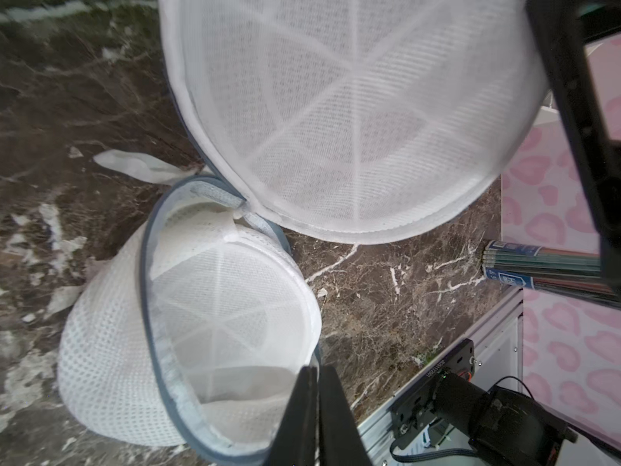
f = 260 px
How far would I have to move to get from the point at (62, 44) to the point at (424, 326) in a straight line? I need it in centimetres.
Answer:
45.0 centimetres
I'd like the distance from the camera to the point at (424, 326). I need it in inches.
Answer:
14.9 inches
